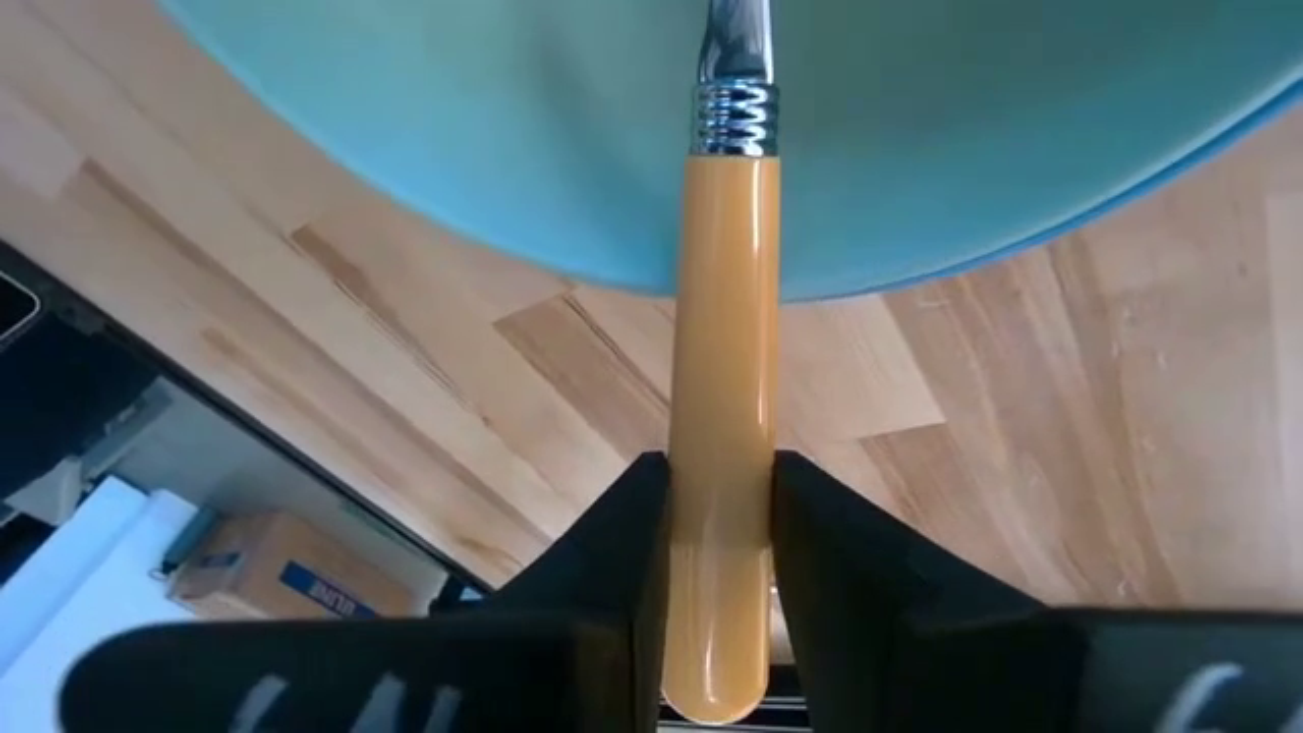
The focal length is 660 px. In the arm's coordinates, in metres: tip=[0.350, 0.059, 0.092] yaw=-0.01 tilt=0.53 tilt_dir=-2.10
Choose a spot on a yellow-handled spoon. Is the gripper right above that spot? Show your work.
Yellow-handled spoon: at (725, 316)
Spot straight below the gripper: (725, 480)
Error right in the picture ≈ -0.004 m
Error up in the picture ≈ 0.027 m
Picture right, in the arm's axes = (cos(yaw), sin(yaw)) = (cos(-0.01), sin(-0.01)) = (1.000, -0.010)
Picture up, in the arm's axes = (-sin(yaw), cos(yaw)) = (0.010, 1.000)
Move = error right * picture right + error up * picture up = -0.004 * (1.000, -0.010) + 0.027 * (0.010, 1.000) = (-0.004, 0.027) m
New position = tip + move = (0.350, 0.059) + (-0.004, 0.027) = (0.346, 0.086) m
Distance to move = sqrt((-0.004)^2 + 0.027^2) = 0.027 m
Lined up (within 0.02 m)? 0.027 >= 0.02, so no
